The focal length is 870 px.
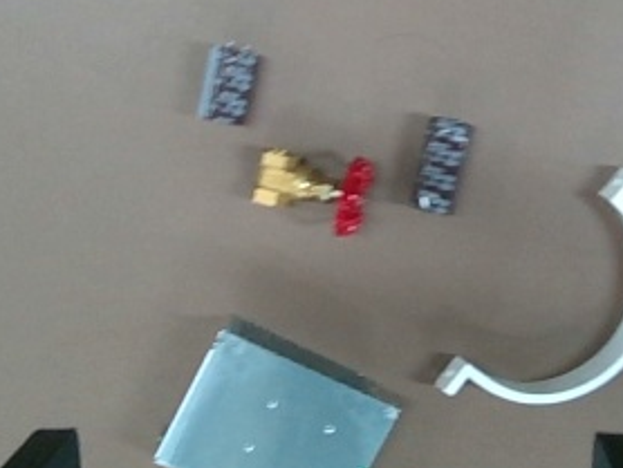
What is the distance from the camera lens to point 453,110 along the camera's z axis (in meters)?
0.577

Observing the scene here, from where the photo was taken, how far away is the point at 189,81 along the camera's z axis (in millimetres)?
564

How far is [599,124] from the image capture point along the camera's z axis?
22.98 inches

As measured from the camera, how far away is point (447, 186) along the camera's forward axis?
1.837 feet

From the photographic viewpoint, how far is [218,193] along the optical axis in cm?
58.2

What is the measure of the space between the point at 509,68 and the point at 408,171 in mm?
98

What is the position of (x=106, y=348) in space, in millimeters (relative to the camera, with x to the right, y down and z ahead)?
(-135, 75, 602)

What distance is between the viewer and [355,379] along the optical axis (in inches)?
23.55

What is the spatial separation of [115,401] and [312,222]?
18.0 cm

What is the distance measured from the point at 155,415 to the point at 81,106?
21.4cm

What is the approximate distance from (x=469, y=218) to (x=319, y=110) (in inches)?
5.02

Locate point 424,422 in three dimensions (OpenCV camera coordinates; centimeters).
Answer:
(8.1, 13.3, 62.6)

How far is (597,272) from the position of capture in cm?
60.8

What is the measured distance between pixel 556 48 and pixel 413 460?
308 mm

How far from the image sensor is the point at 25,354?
23.63 inches

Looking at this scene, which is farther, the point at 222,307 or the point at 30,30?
the point at 222,307

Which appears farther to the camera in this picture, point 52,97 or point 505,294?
point 505,294

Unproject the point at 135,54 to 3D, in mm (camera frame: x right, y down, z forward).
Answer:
(-112, -115, 559)

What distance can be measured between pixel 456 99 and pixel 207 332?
0.755ft

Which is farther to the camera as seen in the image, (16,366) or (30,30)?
(16,366)

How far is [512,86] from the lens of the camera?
57.5cm
